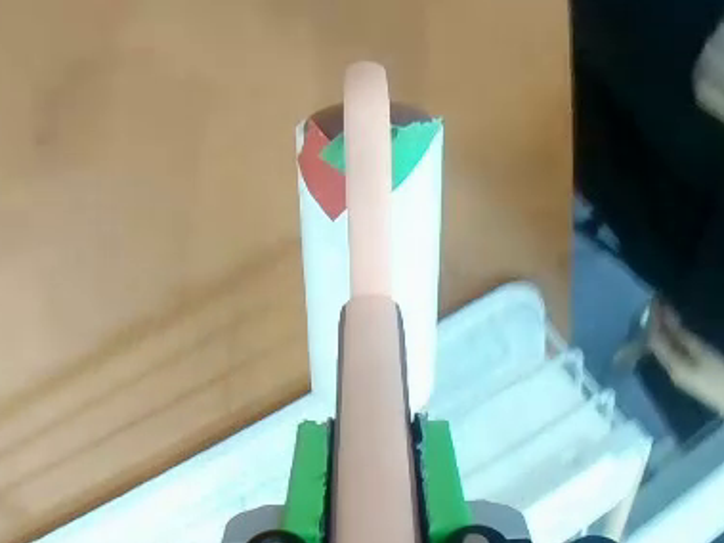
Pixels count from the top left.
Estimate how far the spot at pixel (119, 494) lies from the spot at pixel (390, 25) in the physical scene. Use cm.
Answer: It comes to 32.6 cm.
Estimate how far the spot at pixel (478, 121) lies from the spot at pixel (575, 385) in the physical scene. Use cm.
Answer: It comes to 18.5 cm.
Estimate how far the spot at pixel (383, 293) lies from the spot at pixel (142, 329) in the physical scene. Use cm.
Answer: It comes to 20.7 cm.
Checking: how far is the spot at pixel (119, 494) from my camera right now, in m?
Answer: 0.414 m or so.
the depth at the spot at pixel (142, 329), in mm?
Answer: Depth: 342 mm.
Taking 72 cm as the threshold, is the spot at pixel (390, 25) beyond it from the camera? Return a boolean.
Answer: false
